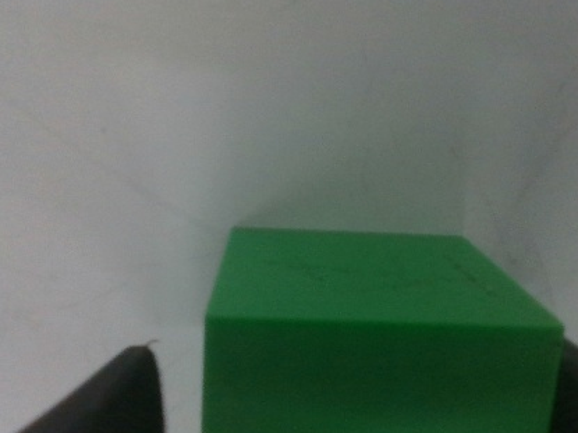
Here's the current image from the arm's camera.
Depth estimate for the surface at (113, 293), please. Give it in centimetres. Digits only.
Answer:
13.9
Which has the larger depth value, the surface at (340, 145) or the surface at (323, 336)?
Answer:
surface at (340, 145)
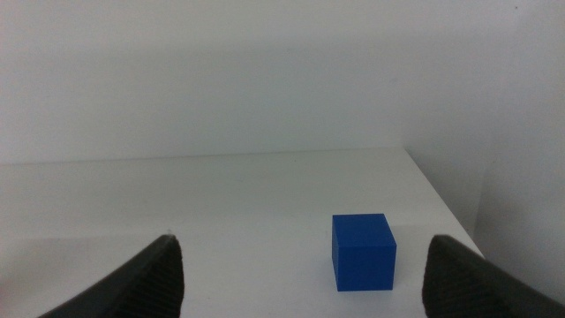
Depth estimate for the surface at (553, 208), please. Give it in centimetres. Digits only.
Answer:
51.4
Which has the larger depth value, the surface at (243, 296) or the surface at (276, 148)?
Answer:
surface at (276, 148)
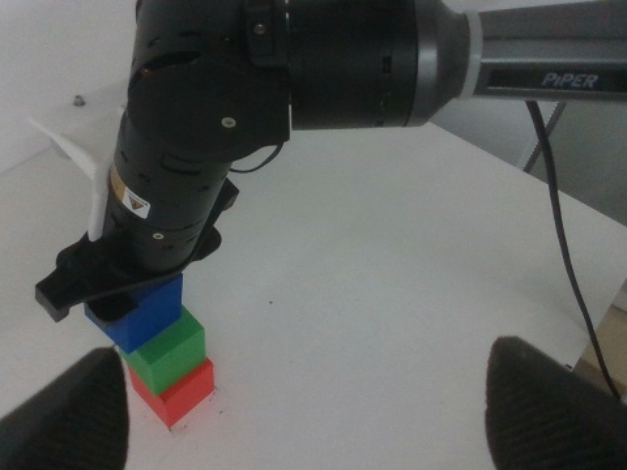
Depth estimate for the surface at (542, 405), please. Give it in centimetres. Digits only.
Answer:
9.6
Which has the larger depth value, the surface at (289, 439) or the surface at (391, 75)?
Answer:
surface at (289, 439)
